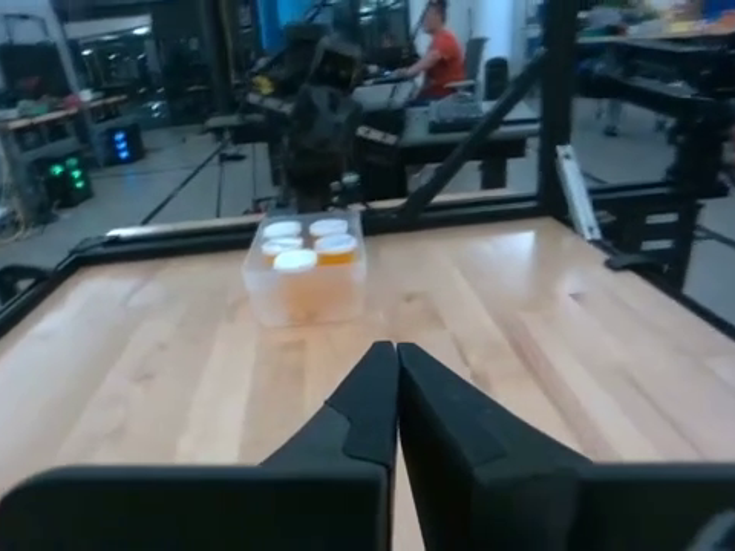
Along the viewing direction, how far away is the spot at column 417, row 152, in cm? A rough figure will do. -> Somewhere near 109 centimeters.
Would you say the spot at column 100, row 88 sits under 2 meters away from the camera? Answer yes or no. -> no
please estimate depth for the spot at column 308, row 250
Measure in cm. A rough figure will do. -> It's about 52 centimeters away.
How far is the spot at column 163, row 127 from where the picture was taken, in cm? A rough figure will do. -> Roughly 502 centimeters.
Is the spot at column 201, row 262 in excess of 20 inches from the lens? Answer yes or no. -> yes
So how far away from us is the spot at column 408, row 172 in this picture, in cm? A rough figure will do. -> About 112 centimeters from the camera.
